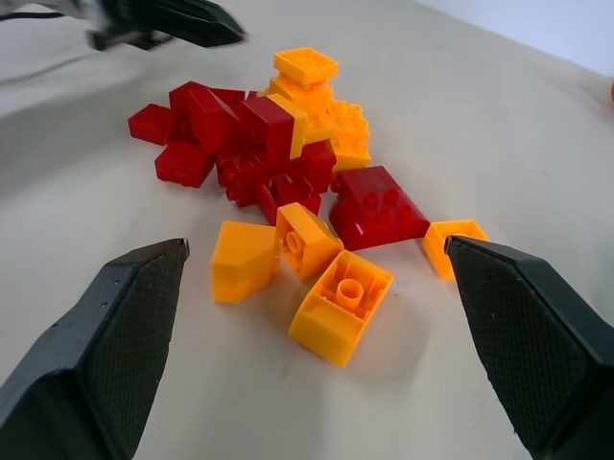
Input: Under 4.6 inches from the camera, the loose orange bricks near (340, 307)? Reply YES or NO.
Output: NO.
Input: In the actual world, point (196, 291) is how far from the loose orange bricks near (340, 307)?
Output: 2.8 inches.
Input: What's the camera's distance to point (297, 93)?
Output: 9.3 inches.
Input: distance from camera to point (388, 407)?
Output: 6.4 inches.
